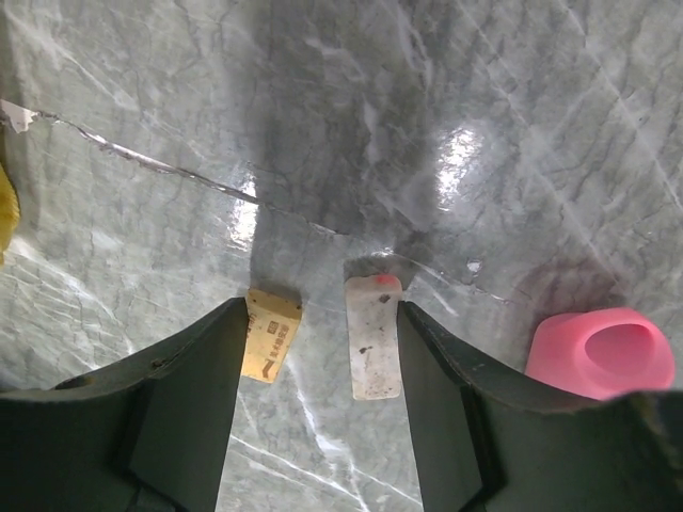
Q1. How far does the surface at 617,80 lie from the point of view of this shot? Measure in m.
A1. Its depth is about 0.118m.

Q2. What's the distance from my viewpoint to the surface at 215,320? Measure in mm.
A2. The surface at 215,320 sits about 117mm away.

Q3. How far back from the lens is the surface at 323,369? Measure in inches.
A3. Close to 7.2in.

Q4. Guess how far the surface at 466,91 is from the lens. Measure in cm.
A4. Maybe 12.2cm.

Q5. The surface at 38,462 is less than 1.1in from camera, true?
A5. no

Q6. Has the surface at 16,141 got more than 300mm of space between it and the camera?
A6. no

